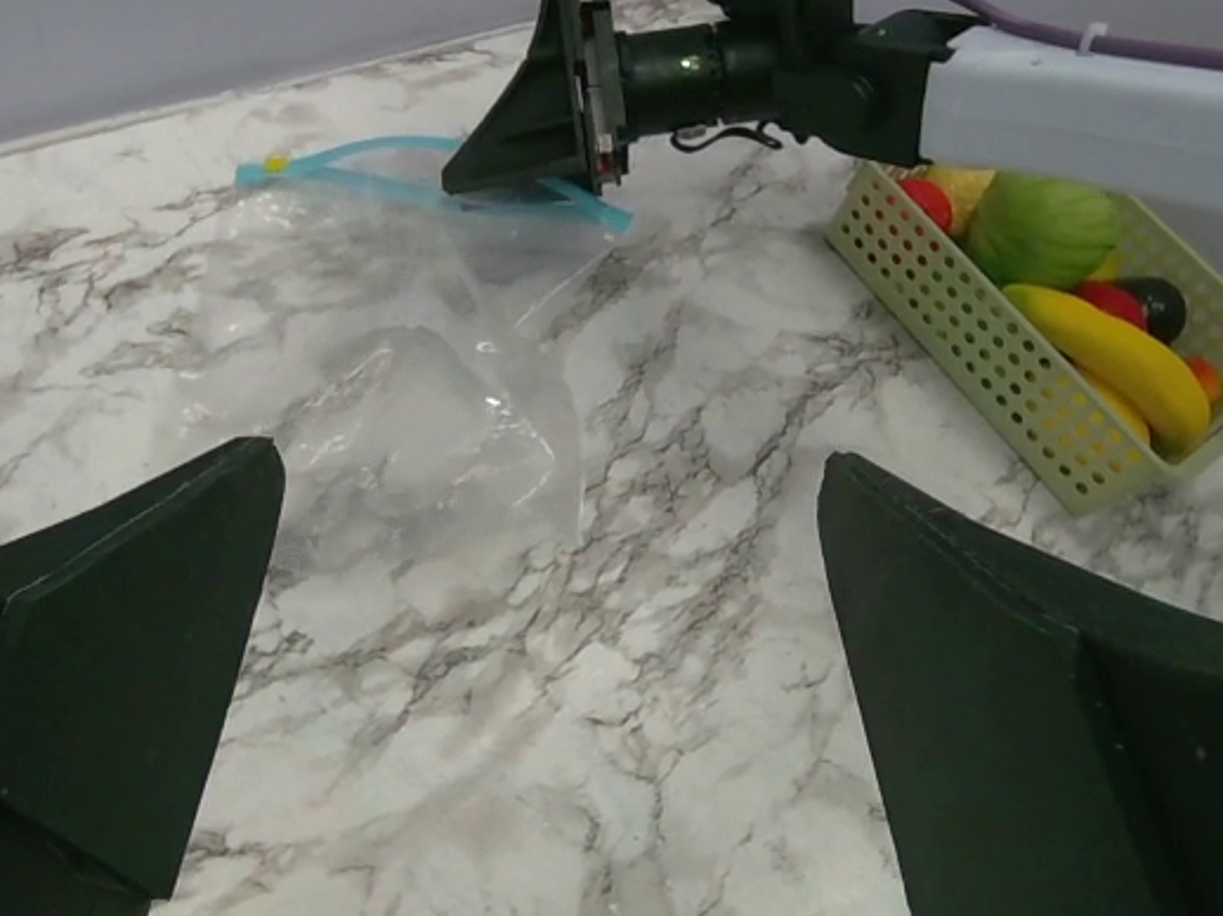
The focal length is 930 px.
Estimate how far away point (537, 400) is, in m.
0.551
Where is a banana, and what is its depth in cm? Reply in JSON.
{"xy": [1106, 348], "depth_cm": 58.0}
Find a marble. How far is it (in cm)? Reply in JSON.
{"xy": [586, 716], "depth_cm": 45.3}
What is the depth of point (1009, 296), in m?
0.617
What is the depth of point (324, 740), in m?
0.416
